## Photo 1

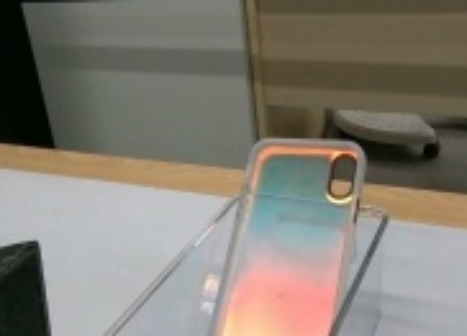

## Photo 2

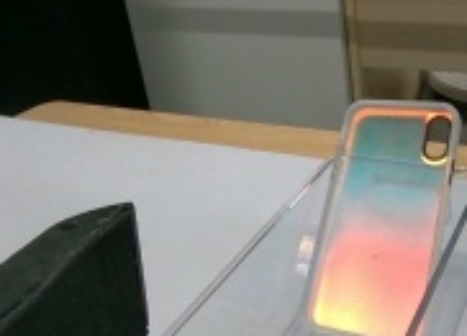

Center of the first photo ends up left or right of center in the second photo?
Right

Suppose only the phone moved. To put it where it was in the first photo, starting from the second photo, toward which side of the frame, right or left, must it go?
Left

